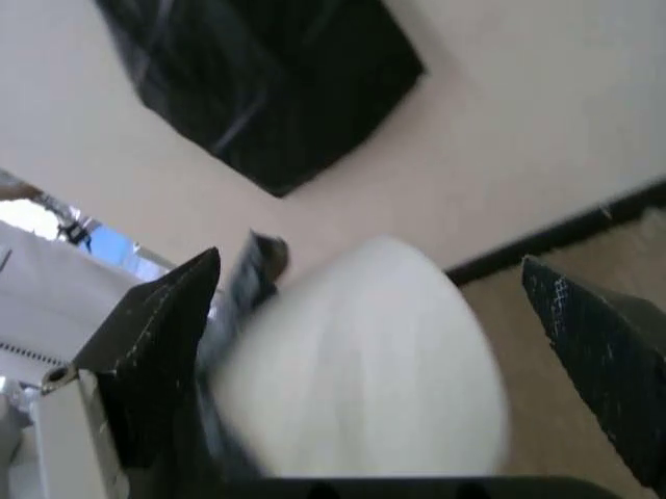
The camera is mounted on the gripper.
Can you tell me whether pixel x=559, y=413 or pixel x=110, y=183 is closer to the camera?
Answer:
pixel x=559, y=413
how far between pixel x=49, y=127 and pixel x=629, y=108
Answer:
847 millimeters
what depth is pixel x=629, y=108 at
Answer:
408 millimeters
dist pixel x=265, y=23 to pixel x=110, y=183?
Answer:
468 millimeters
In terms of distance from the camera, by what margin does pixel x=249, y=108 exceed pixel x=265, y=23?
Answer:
82 millimeters
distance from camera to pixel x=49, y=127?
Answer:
561 millimeters
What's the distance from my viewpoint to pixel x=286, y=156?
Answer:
487 millimeters
